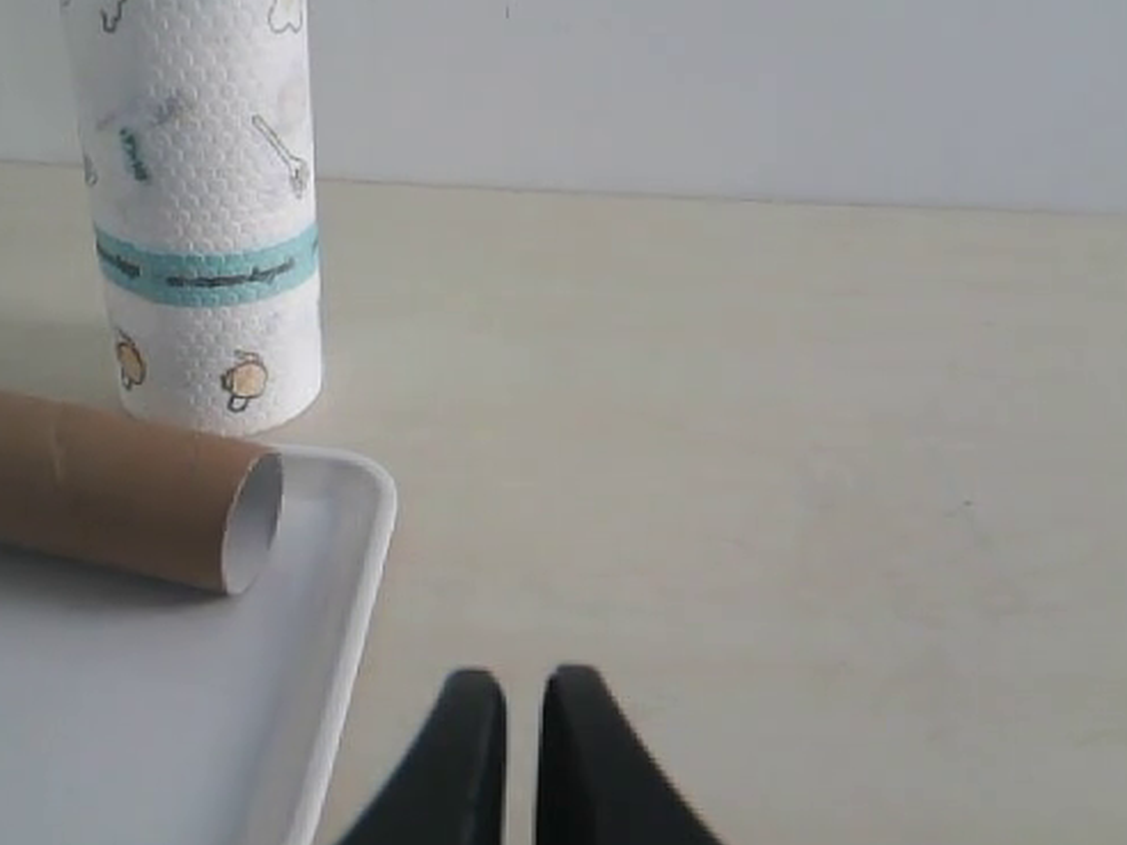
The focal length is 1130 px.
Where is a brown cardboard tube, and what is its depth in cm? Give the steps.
Location: (88, 484)
Edges: (18, 547), (50, 401)
Span in the image = √((50 - 18)² + (547 - 401)²) = 149 px
True span ≈ 4.8 cm
Depth = focal length · true span / span in the image = 1130 · 4.8 / 149 = 36.4 cm
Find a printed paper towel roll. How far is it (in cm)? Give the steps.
Location: (184, 35)
Edges: (91, 192), (313, 182)
Span in the image = √((313 - 91)² + (192 - 182)²) = 222 px
True span ≈ 7.7 cm
Depth = focal length · true span / span in the image = 1130 · 7.7 / 222 = 39.2 cm
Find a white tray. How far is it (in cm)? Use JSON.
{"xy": [58, 745], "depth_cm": 32.2}
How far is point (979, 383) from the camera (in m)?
0.51
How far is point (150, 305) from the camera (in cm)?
41.6
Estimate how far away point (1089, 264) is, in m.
0.62
